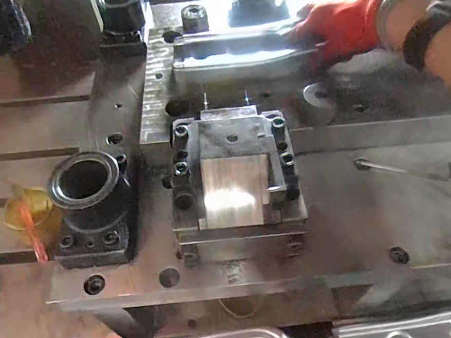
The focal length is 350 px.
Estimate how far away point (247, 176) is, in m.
0.329
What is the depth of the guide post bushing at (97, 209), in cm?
38.1
